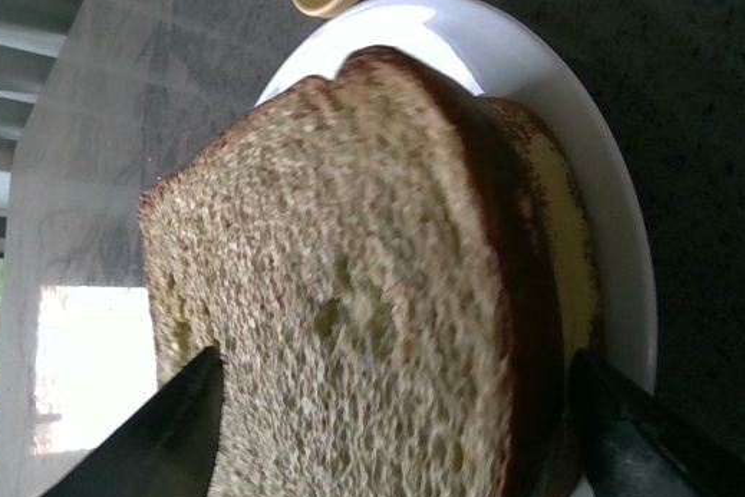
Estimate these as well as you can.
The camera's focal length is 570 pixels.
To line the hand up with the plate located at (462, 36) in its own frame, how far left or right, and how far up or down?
Right by 2.4 centimeters, up by 3.9 centimeters
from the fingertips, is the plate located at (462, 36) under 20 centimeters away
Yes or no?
Yes
